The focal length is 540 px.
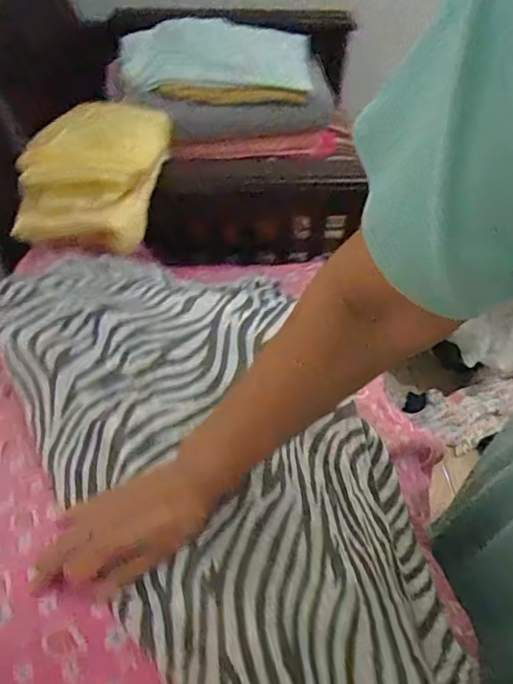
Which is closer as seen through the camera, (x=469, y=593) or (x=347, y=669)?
(x=347, y=669)

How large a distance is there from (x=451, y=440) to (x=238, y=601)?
2.808ft

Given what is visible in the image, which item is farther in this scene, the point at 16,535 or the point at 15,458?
the point at 15,458

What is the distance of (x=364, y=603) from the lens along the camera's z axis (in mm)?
398

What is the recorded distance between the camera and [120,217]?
685 mm

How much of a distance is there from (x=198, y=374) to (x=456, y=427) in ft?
2.614

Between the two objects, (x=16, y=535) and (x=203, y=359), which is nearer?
(x=16, y=535)

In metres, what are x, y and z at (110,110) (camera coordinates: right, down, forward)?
(-0.210, -0.334, 0.786)

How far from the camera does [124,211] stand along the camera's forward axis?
2.238 ft

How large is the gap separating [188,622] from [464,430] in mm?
898

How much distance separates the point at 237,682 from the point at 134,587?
9.9 cm

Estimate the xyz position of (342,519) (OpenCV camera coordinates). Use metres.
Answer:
(0.071, 0.146, 0.440)

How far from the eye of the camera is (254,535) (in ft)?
1.349

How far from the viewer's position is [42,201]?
67.1 centimetres

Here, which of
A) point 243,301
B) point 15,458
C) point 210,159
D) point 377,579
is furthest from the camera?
point 210,159

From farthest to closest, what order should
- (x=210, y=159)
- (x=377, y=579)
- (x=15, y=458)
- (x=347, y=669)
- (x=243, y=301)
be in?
(x=210, y=159) → (x=243, y=301) → (x=15, y=458) → (x=377, y=579) → (x=347, y=669)

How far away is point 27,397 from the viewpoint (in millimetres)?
520

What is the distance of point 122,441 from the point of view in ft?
1.558

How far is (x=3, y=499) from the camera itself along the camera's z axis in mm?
488

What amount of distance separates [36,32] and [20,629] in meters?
0.820

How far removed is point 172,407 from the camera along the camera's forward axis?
1.619ft

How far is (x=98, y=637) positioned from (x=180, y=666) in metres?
0.064

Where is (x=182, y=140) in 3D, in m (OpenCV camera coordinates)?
(-0.111, -0.307, 0.826)
